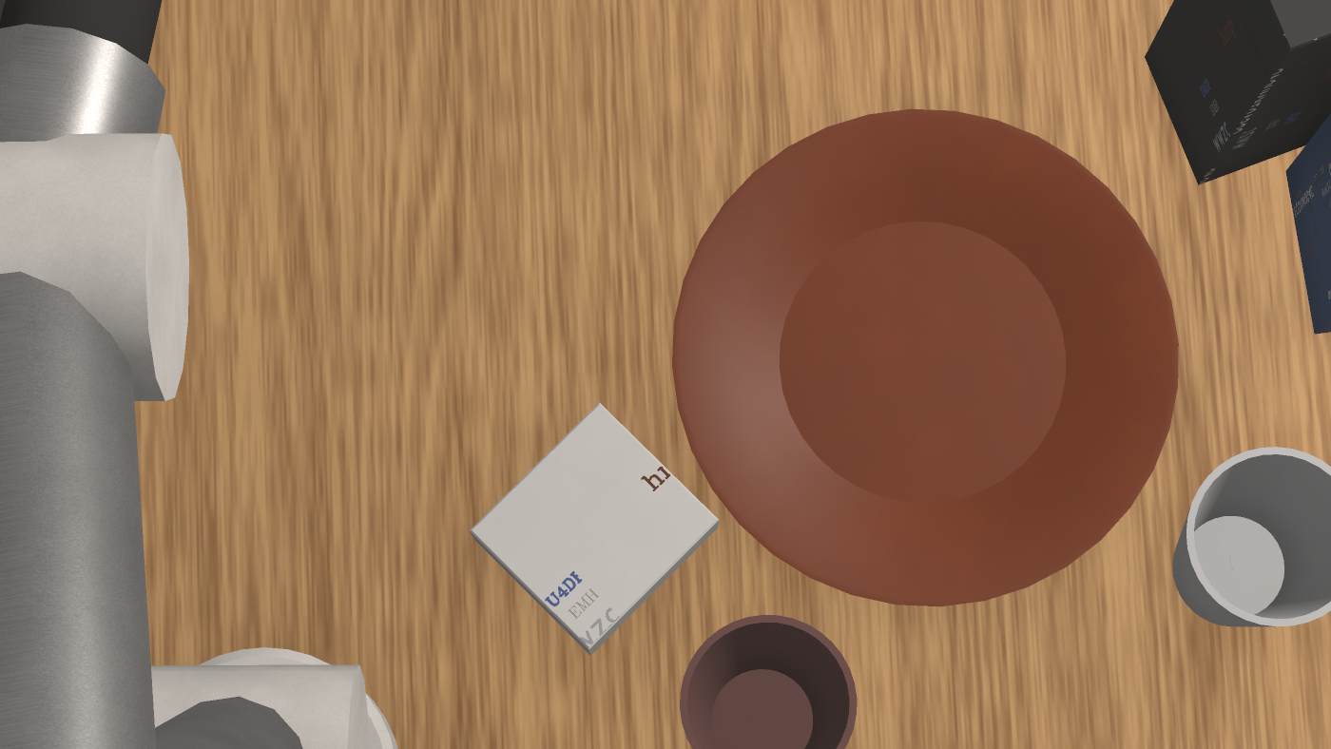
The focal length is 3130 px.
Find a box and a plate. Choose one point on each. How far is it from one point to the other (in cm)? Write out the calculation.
Box: pixel (594, 528), depth ≈ 131.7 cm
Plate: pixel (925, 357), depth ≈ 135.3 cm
Difference across the image ≈ 16.0 cm
Depth difference = 135.3 - 131.7 = 3.6 cm
Straight-line distance = √(difference across the image² + depth difference²) = √(16.0² + 3.6²) = 16.4 cm
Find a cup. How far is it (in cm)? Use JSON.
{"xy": [1259, 541], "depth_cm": 133.8}
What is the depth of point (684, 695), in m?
1.236
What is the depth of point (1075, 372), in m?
1.350
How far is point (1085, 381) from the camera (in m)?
1.347
